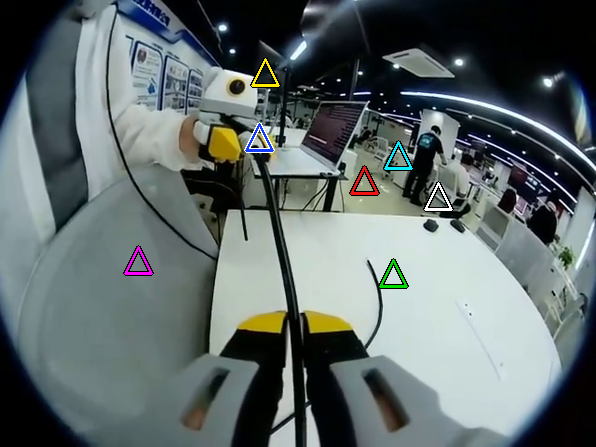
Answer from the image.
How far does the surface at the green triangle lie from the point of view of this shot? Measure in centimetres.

Looks like 45.0 cm.

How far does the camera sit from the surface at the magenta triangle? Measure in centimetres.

I'd estimate 20.6 cm.

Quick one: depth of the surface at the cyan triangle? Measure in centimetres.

Depth: 382.4 cm.

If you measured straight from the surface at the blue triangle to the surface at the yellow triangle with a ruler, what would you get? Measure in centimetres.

That's roughly 139.3 cm.

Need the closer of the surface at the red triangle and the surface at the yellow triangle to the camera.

Closer: the surface at the yellow triangle

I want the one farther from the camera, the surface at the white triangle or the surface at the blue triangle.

The surface at the white triangle lies farther out.

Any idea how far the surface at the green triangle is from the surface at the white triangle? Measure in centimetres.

That's roughly 250.2 cm.

